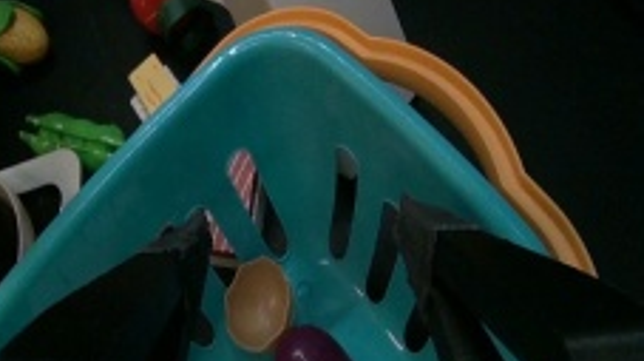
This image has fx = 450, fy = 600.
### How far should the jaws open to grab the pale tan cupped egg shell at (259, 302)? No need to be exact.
4 cm

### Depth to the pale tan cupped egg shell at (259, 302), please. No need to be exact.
27 cm

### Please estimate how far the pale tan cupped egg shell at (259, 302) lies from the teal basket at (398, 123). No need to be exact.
13 cm

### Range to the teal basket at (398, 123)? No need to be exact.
19 cm

